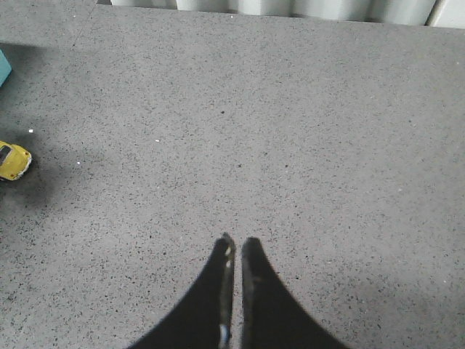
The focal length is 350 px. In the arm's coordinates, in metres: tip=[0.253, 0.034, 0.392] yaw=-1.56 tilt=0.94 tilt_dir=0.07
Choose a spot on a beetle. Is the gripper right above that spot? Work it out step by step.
Beetle: pixel (13, 162)
Where the gripper would land: below the picture
Error right in the picture: about -0.287 m
Error up in the picture: about 0.213 m
Picture right, in the arm's axes = (cos(yaw), sin(yaw)) = (cos(-1.56), sin(-1.56)) = (0.011, -1.000)
Picture up, in the arm's axes = (-sin(yaw), cos(yaw)) = (1.000, 0.011)
Move = error right * picture right + error up * picture up = -0.287 * (0.011, -1.000) + 0.213 * (1.000, 0.011) = (0.210, 0.289) m
Target = tip + move = (0.253, 0.034) + (0.210, 0.289) = (0.463, 0.323) m
Length of the move = sqrt(0.210^2 + 0.289^2) = 0.357 m
Lined up (within 0.02 m)? 0.357 >= 0.02, so no
